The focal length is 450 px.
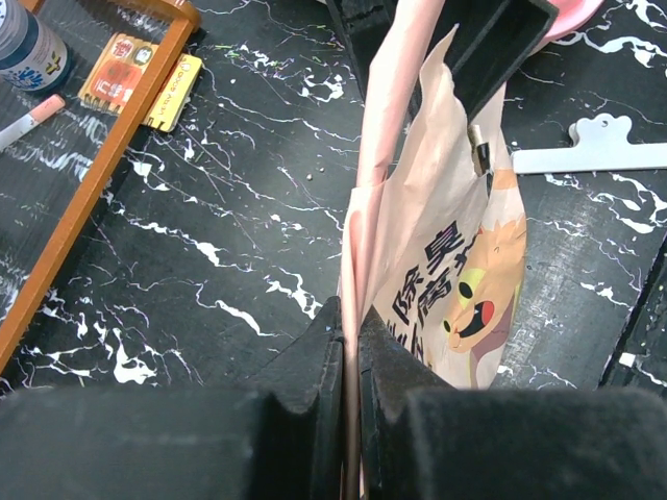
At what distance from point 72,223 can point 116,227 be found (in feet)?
0.117

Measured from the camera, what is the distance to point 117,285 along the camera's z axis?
0.424m

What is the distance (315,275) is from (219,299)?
8.9 cm

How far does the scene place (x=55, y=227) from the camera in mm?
443

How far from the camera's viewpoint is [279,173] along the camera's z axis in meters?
0.420

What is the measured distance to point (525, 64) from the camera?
1.317 ft

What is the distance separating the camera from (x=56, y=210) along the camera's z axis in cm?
44.6

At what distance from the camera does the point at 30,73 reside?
430 mm

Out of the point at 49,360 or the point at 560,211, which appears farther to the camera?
the point at 49,360

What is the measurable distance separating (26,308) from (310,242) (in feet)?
0.845

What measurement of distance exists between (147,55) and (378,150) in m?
0.433

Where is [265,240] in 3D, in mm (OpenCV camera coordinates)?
(-61, -9, 410)

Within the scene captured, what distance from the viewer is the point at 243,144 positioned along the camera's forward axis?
43.1 cm

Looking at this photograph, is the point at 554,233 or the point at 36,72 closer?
the point at 554,233

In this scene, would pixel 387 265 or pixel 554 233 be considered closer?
pixel 387 265

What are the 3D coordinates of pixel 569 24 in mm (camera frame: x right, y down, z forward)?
(173, -165, 319)

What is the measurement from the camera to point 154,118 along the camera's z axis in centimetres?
43.7

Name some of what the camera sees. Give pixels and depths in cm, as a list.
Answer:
- bottle (18, 42): 40.4 cm
- white clip (600, 146): 37.0 cm
- pen (7, 135): 44.3 cm
